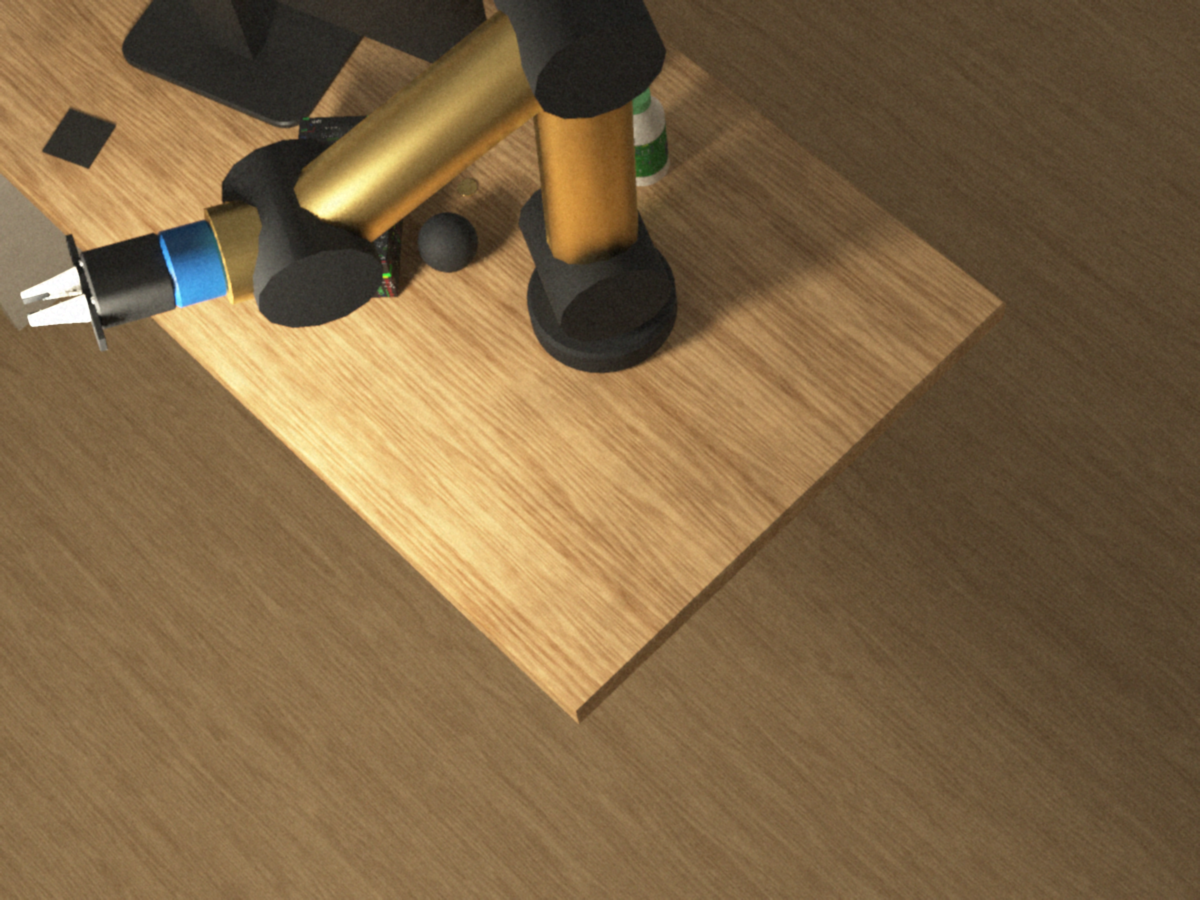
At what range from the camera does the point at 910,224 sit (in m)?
2.987

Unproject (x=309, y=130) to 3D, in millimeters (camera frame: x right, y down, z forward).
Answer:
(-276, -304, 2132)

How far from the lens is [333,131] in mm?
2129

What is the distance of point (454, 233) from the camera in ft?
6.814

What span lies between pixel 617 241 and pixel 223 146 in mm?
497

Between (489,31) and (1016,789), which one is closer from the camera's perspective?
(489,31)

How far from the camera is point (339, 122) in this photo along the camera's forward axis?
6.999 feet

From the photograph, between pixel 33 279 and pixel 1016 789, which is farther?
pixel 33 279

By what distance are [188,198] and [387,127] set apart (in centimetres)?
50.7

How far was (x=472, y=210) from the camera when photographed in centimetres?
215.1

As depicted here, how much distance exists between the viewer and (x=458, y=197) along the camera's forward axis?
2.159 meters

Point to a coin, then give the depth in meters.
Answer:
[467, 187], 2.160 meters

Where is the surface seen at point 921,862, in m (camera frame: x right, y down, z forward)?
(0.374, 0.480, 2.606)

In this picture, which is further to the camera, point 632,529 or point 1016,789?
point 1016,789

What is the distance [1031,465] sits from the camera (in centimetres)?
281.6

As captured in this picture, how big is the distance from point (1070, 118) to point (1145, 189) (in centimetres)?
14.8

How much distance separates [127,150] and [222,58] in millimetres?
134

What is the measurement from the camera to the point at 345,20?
213.1 centimetres
